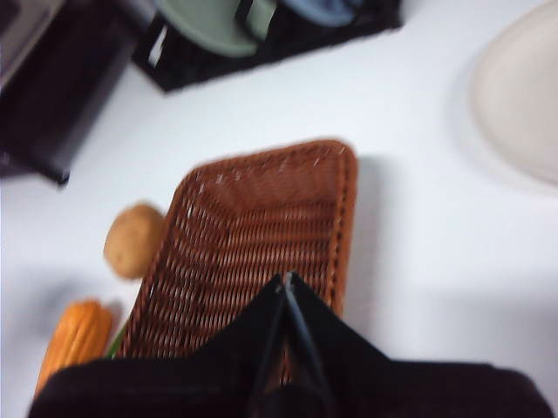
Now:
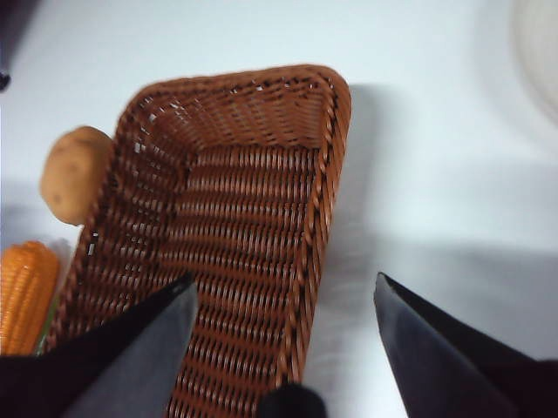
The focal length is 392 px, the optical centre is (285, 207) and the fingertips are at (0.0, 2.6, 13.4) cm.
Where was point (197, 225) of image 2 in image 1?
[238, 272]
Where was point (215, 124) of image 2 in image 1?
[251, 190]
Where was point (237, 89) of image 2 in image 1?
[269, 161]
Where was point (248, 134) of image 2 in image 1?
[278, 195]
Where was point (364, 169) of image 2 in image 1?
[372, 216]
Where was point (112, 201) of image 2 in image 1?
[169, 253]
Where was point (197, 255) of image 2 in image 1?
[239, 295]
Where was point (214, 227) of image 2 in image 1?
[252, 271]
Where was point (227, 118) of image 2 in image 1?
[261, 185]
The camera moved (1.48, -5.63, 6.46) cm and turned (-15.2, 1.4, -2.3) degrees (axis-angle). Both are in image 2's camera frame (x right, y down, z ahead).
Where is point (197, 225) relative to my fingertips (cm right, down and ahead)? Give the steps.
In image 1: (238, 272)
Lens distortion: small
With the camera's turn undone = (238, 272) rotated by (15.2, -1.4, 2.3) degrees = (228, 165)
Shift in y = 165 - 225 = -60 px
Pixels from centre = 165 - 207 = -42 px
Depth = (focal length × move down - pixels from centre × move ahead) / shift = (392 × (-5.63) - (-42) × 6.46) / (-60) = (-2206.96 - (-271.32)) / (-60) = -1935.64 / (-60) = 32.3 cm
Right of the camera = (x - centre x) × depth / focal length = (197 - 285) × 32.3 / 392 = -7.3 cm
Down from the camera = (y - centre y) × depth / focal length = (225 - 207) × 32.3 / 392 = 1.5 cm
From the fingertips = (right, down, depth) - fingertips = (-7.3, 1.5, 32.3) - (0.0, 2.6, 13.4) = (-7.3, -1.1, 18.9) cm
Would the fingertips close on that exact spot? no
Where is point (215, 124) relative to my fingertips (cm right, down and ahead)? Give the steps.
In image 1: (251, 190)
Lens distortion: small
With the camera's turn undone = (251, 190) rotated by (15.2, -1.4, 2.3) degrees = (242, 80)
Shift in y = 80 - 124 = -44 px
Pixels from centre = 80 - 207 = -127 px
Depth = (focal length × move down - pixels from centre × move ahead) / shift = (392 × (-5.63) - (-127) × 6.46) / (-44) = (-2206.96 - (-820.42)) / (-44) = -1386.54 / (-44) = 31.5 cm
Right of the camera = (x - centre x) × depth / focal length = (215 - 285) × 31.5 / 392 = -5.6 cm
Down from the camera = (y - centre y) × depth / focal length = (124 - 207) × 31.5 / 392 = -6.7 cm
From the fingertips = (right, down, depth) - fingertips = (-5.6, -6.7, 31.5) - (0.0, 2.6, 13.4) = (-5.6, -9.3, 18.1) cm
Would the fingertips close on that exact spot? no
